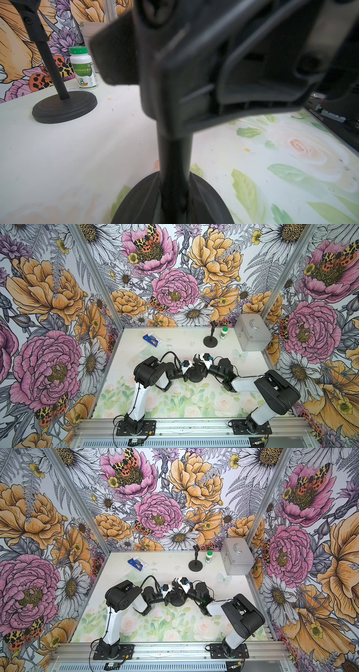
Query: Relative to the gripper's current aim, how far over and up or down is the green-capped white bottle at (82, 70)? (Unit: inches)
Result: Left by 10.2 inches; up by 0.8 inches
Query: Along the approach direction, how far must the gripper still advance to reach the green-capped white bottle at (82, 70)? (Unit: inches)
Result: Approx. 11.6 inches
